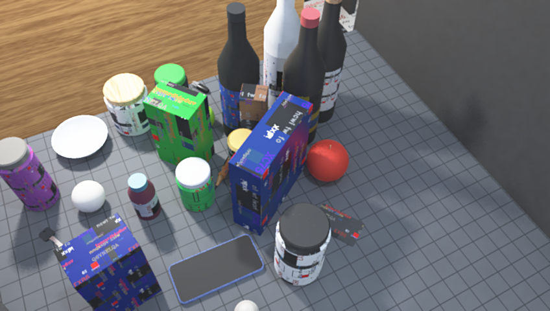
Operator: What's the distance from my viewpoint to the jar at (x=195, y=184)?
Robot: about 77.9 centimeters
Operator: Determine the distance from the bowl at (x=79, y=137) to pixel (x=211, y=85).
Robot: about 29.8 centimeters
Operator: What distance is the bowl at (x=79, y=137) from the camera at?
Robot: about 94.1 centimeters
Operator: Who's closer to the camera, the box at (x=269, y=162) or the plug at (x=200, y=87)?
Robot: the box
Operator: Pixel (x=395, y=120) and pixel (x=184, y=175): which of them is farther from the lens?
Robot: pixel (x=395, y=120)
